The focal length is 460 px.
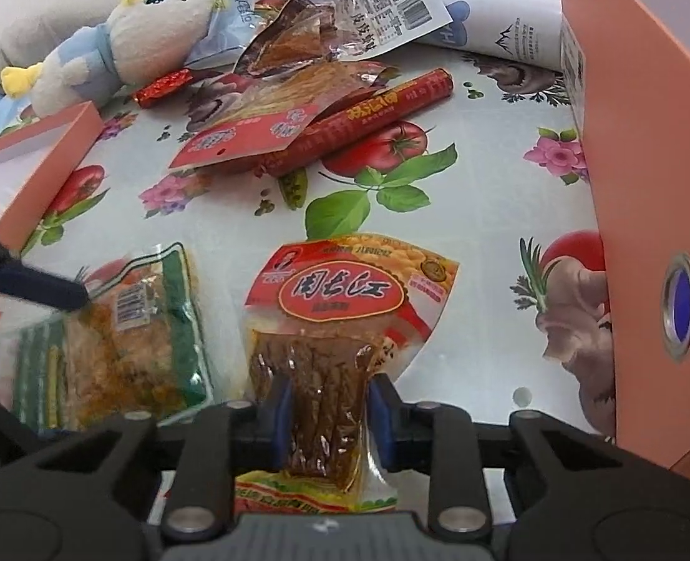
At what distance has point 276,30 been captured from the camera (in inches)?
13.94

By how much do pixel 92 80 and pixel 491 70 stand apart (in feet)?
1.238

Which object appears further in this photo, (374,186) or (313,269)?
(374,186)

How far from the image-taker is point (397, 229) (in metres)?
0.229

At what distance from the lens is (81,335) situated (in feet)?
0.703

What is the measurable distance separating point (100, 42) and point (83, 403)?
14.93 inches

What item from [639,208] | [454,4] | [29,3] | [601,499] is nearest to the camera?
[601,499]

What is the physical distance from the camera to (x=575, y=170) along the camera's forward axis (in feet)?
0.761

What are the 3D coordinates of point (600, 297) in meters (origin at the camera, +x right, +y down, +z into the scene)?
(0.109, 0.007, 0.177)

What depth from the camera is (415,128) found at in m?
0.289

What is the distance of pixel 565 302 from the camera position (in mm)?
180

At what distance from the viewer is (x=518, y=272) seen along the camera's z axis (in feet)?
0.642

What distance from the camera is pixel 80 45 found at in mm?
378

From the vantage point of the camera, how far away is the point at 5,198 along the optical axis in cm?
36.4

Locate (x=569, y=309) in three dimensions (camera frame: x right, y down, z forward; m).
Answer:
(0.094, 0.012, 0.177)

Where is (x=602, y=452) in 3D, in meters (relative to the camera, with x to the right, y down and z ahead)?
(0.046, 0.031, 0.070)

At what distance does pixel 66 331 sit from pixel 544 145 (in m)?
0.297

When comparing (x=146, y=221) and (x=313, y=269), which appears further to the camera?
(x=146, y=221)

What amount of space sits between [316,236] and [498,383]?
4.73 inches

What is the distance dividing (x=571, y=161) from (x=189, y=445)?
9.72 inches

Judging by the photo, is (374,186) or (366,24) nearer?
(374,186)

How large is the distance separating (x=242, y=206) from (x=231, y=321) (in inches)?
3.34

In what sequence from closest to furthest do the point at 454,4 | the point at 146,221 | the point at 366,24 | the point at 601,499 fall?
the point at 601,499, the point at 146,221, the point at 454,4, the point at 366,24
